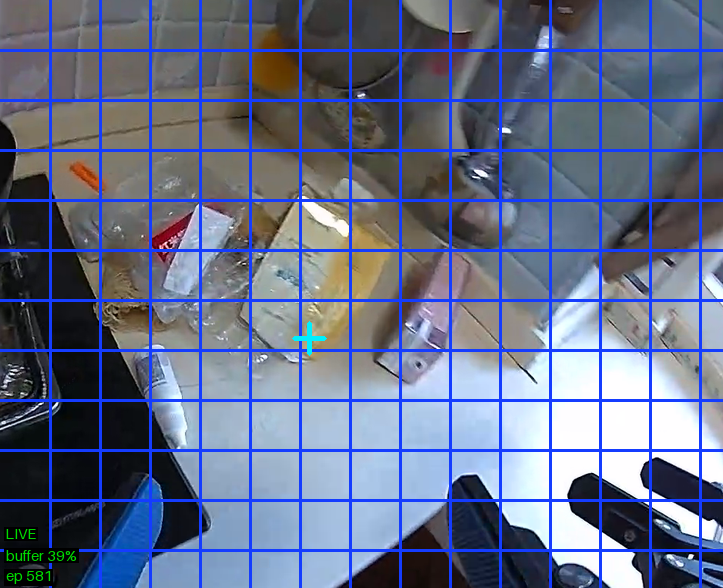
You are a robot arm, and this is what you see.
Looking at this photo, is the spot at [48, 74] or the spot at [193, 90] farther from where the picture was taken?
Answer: The spot at [193, 90].
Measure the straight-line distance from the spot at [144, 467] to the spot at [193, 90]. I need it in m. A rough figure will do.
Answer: ~0.54 m.
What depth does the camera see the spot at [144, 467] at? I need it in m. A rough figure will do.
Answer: ~0.27 m.
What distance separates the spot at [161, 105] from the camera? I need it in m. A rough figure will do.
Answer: ~0.59 m.
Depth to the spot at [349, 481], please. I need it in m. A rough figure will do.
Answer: ~0.32 m.
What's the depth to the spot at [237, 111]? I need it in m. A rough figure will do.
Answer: ~0.68 m.
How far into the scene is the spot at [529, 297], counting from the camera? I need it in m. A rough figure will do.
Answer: ~0.49 m.
